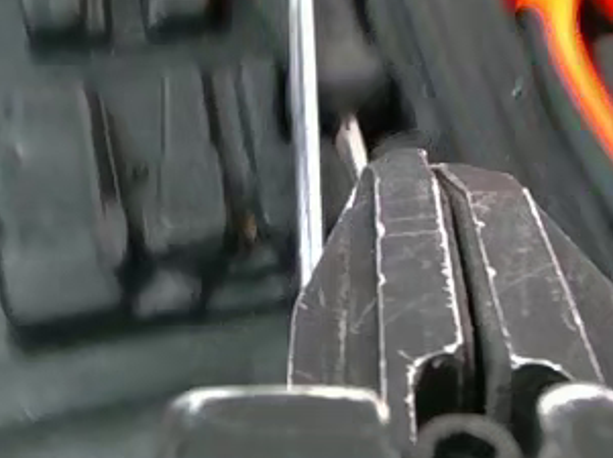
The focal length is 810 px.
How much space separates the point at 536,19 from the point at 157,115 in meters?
0.081

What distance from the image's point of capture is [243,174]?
154mm

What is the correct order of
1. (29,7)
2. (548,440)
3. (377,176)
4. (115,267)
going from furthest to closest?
(29,7) > (115,267) > (377,176) > (548,440)

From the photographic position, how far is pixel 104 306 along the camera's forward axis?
0.143 metres

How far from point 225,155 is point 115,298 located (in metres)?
0.033

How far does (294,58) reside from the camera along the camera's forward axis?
162 millimetres

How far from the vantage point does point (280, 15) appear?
170 mm

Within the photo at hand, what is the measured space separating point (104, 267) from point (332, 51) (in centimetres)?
6.1

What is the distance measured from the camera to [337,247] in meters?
0.076

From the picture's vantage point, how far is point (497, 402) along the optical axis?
0.063m

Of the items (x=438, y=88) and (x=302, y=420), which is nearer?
(x=302, y=420)

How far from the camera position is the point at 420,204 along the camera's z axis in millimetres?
77

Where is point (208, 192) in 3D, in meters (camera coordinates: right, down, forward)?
(-0.017, -0.007, 0.149)

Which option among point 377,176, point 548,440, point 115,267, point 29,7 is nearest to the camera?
point 548,440

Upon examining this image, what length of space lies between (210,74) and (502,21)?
0.062 metres

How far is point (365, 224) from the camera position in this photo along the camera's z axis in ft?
0.253

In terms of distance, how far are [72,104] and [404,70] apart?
0.215 ft

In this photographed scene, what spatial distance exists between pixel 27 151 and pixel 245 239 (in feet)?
0.146

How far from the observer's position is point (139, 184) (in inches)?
6.12

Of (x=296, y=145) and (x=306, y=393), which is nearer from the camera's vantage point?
(x=306, y=393)

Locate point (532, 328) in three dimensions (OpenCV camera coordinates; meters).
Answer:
(0.018, 0.008, 0.064)

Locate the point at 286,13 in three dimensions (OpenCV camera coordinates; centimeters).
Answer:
(-0.4, -4.6, 16.9)
